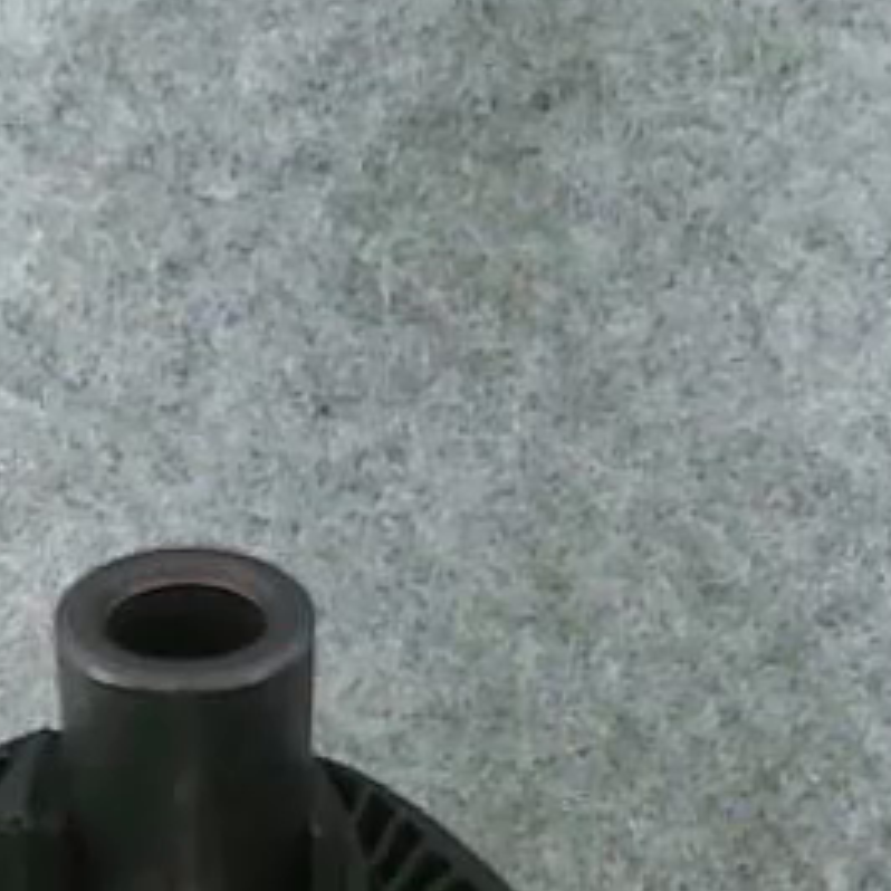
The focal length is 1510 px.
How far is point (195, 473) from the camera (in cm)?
23.8
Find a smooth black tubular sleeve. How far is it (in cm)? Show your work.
Position in the image: (172, 879)
Opposite edges: (71, 802), (315, 792)
Size in pixels = √((315 − 71)² + (802 − 792)²) = 244 px
True size ≈ 1.9 cm
Distance from the camera = focal length × true size / size in pixels = 1510 × 1.9 / 244 = 11.8 cm
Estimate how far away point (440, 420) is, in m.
0.23
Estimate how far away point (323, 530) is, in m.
0.23
